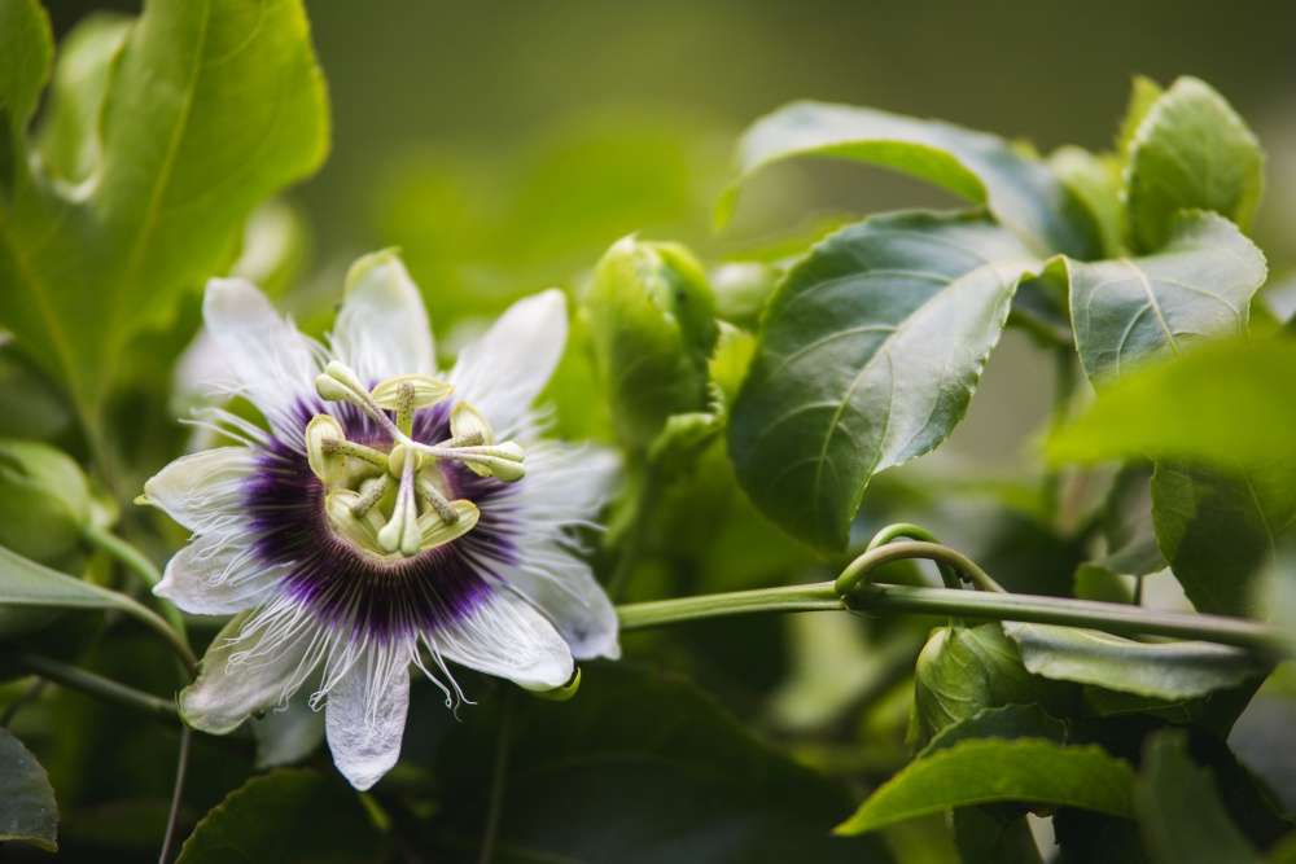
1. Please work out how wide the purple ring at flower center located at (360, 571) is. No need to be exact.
Approx. 4 cm
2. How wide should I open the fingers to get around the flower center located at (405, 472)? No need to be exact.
Approx. 3 cm
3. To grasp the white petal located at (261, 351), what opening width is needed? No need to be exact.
Approx. 1 cm
